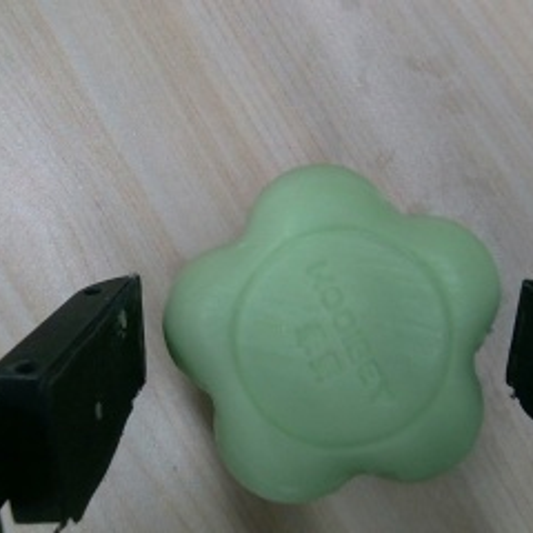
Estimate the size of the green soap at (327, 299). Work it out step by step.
Real span ≈ 6.1 cm
Edge pixels: (271, 183), (415, 478)
Apparent span = √((415 - 271)² + (478 - 183)²) = 328 px
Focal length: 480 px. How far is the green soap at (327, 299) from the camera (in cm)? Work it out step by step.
Distance = focal length × real span / apparent span = 480 × 6.1 / 328 = 8.9 cm
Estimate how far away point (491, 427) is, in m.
0.120
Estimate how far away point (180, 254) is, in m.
0.120
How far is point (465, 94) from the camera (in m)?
0.124
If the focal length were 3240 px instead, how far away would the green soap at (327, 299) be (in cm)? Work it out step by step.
Distance = focal length × real span / apparent span = 3240 × 6.1 / 328 = 60.3 cm
